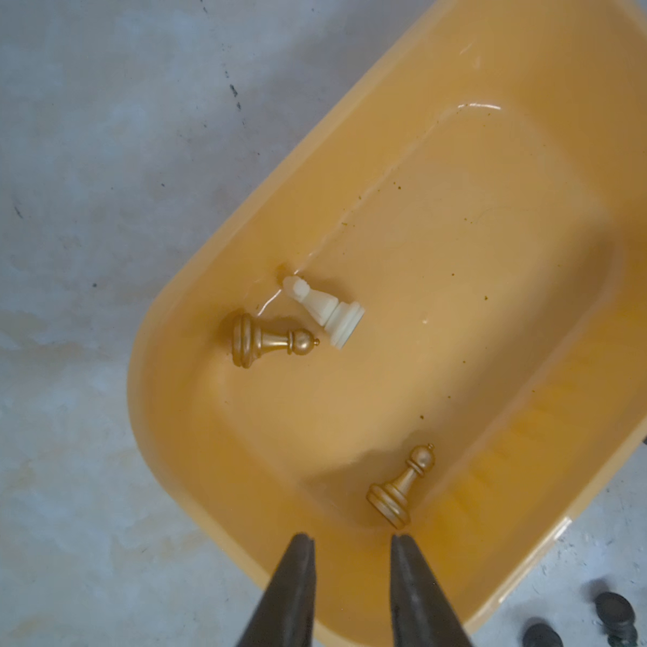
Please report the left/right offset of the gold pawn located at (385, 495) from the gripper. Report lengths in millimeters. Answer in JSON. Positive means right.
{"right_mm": 24}
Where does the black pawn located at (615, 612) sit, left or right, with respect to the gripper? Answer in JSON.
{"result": "right"}
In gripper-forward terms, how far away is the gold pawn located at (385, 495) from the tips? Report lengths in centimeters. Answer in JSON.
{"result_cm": 6.9}
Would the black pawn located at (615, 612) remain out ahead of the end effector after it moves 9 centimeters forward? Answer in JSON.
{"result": false}
